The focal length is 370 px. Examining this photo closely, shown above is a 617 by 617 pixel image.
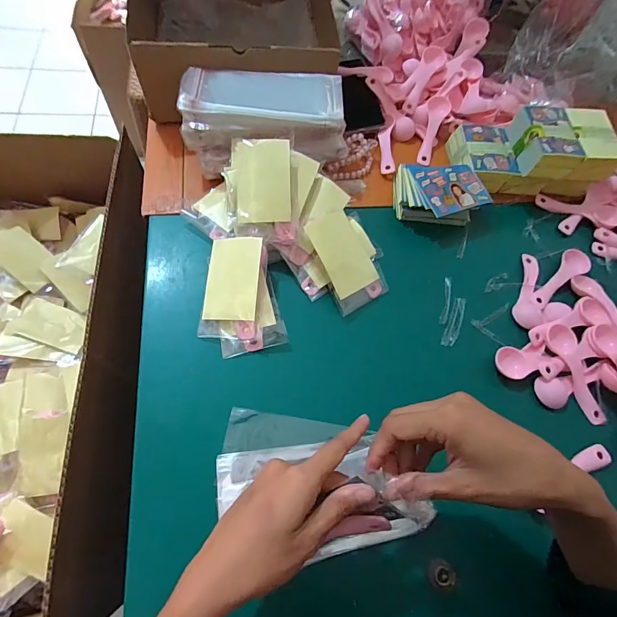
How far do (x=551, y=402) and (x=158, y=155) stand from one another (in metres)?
0.565

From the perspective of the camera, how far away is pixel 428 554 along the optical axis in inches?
12.54

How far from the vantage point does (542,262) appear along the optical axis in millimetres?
481

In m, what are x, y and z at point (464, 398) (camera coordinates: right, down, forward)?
(0.104, 0.060, 0.243)

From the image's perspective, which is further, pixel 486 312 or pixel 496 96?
pixel 496 96

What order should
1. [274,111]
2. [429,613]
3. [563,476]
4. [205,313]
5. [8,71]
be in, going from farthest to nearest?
[8,71]
[274,111]
[205,313]
[429,613]
[563,476]

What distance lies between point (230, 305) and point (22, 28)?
7.283ft

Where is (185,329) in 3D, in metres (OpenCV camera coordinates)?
(-0.132, 0.022, 0.392)

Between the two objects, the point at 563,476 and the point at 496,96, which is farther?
the point at 496,96

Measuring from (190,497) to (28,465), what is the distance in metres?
0.277

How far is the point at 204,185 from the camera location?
48.3cm

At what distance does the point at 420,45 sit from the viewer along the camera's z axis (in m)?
0.573

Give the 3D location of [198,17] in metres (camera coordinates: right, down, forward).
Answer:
(-0.172, -0.456, 0.574)

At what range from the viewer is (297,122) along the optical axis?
0.434 metres

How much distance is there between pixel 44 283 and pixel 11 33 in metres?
1.919

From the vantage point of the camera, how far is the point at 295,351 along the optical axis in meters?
0.393

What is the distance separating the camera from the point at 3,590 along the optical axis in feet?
1.313

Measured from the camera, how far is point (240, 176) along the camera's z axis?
0.412 metres

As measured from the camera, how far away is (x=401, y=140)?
548 mm

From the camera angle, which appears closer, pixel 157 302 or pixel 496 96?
pixel 157 302

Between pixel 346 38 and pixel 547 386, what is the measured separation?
0.641m

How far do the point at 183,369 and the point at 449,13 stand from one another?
2.094ft

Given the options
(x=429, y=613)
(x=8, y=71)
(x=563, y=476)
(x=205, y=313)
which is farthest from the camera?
(x=8, y=71)
